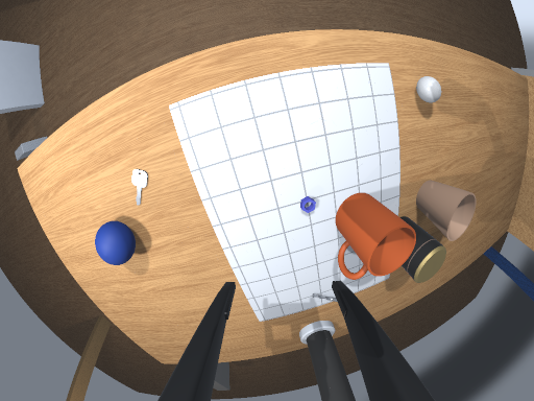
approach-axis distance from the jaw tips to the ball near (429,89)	13.2 centimetres
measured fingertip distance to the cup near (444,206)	29.7 centimetres
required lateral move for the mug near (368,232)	right
